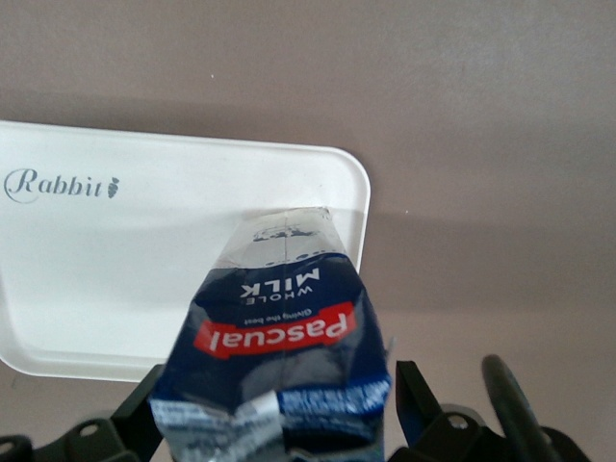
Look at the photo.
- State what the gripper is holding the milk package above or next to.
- The milk package is held over the edge of the tray.
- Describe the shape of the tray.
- Rectangular with rounded corners
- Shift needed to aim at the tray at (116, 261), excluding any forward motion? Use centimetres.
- About 14.1cm to the left and 2.2cm up.
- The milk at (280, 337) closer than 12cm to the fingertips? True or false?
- True.
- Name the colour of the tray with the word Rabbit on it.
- White
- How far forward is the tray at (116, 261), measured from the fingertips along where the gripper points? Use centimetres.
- Close to 13.3cm.
